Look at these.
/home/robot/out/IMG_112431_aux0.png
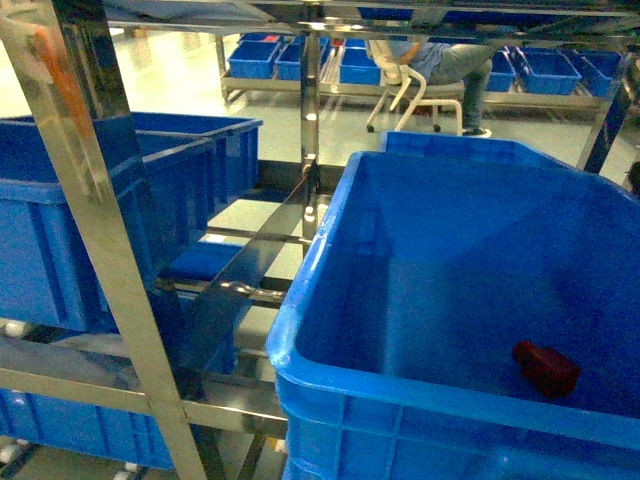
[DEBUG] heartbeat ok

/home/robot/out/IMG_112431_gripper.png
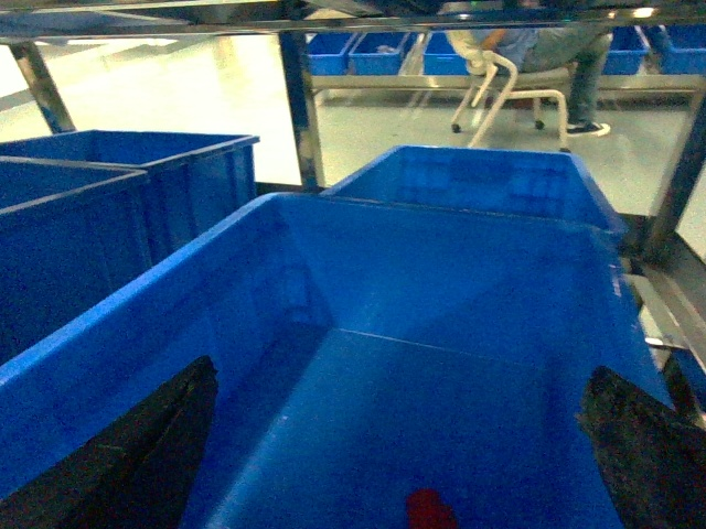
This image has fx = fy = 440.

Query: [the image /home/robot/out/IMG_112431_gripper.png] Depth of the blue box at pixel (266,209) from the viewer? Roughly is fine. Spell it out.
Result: forty-five centimetres
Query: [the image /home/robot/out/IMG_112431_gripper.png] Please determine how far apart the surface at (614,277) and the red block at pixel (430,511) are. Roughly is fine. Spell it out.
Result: twenty-one centimetres
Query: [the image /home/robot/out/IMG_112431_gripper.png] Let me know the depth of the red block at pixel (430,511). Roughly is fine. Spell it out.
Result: thirty-two centimetres
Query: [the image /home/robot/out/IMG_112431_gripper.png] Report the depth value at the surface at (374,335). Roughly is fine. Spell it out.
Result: fifty centimetres
